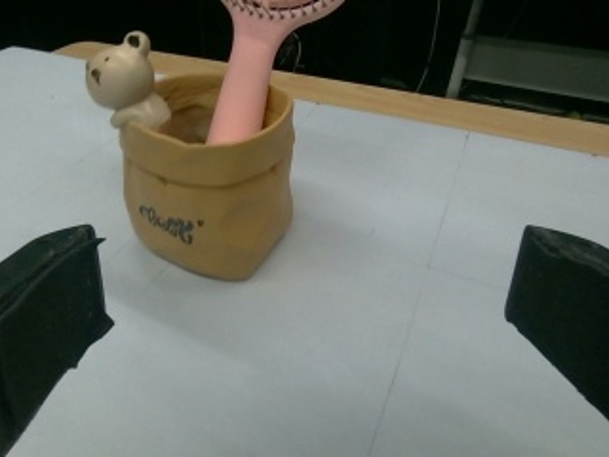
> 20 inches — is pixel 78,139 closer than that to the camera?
Yes
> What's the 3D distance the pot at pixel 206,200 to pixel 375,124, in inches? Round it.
8
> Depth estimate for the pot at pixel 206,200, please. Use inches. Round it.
7
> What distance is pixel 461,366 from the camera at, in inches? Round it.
7
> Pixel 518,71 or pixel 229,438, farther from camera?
pixel 518,71
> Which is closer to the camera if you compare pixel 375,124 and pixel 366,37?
pixel 375,124
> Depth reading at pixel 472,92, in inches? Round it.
61
